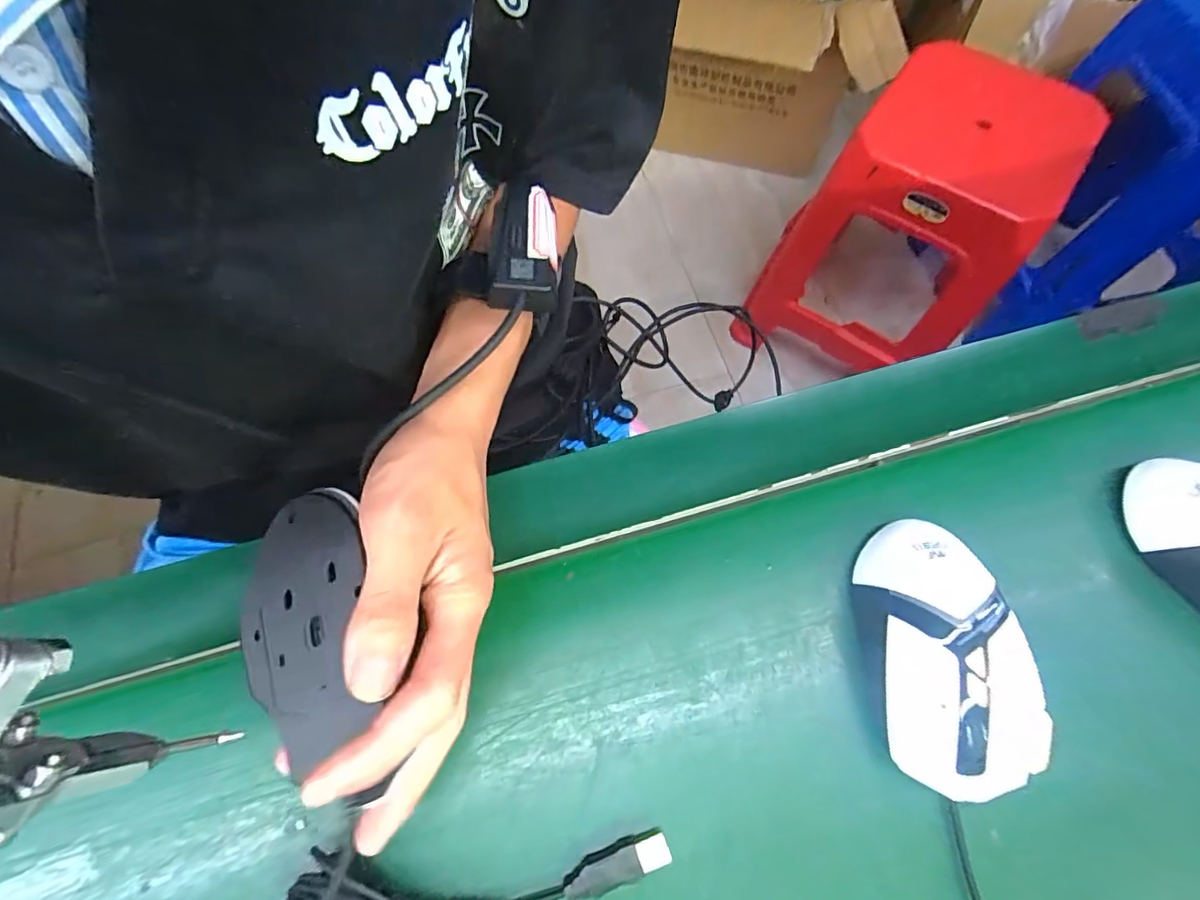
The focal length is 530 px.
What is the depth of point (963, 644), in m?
0.227
